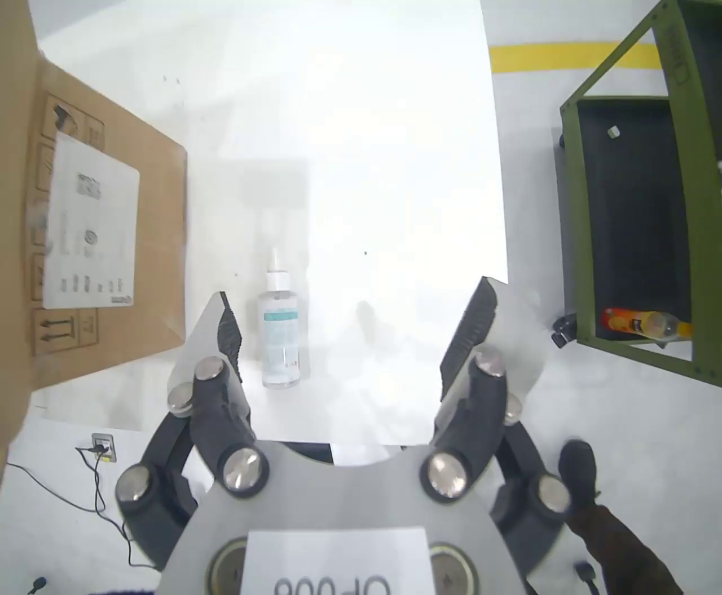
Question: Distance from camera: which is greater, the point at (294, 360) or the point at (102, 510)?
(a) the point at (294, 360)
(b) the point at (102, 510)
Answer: b

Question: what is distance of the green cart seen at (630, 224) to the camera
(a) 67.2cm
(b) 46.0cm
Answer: a

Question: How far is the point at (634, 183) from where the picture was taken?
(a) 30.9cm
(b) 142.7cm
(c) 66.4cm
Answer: c

